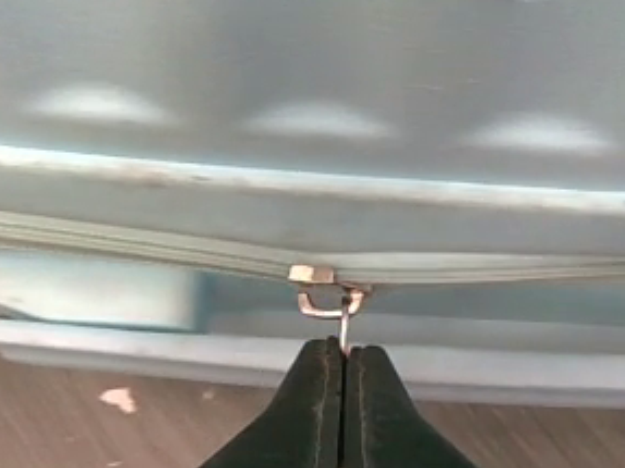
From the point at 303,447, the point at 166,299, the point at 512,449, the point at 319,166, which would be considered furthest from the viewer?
the point at 512,449

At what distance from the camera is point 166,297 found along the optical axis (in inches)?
6.99

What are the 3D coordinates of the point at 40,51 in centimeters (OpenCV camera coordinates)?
(-3.4, -2.3, 11.0)

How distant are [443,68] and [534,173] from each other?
1.04 inches

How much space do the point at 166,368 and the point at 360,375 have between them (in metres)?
0.08

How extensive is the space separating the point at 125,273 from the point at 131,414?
0.323ft

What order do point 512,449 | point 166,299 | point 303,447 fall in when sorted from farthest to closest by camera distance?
1. point 512,449
2. point 166,299
3. point 303,447

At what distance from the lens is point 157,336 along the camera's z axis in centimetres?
18.1

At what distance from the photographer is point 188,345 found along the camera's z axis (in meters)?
0.18

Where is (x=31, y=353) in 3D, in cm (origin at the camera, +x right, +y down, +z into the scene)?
(-6.1, 2.6, 19.0)

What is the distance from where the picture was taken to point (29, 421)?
263mm

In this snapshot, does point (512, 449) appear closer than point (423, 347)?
No

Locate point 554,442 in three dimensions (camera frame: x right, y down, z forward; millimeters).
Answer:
(74, 64, 256)

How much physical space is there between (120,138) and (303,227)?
0.104 feet

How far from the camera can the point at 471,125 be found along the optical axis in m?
0.11

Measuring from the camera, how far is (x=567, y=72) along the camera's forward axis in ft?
0.34

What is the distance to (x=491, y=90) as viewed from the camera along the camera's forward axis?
0.11 meters

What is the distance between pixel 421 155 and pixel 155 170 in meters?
0.04

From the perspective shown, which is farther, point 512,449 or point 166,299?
point 512,449

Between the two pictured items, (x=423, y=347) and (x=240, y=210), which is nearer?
(x=240, y=210)

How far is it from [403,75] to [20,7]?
1.83 inches

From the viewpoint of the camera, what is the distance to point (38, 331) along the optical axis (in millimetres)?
182

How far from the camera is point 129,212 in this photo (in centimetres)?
14.1
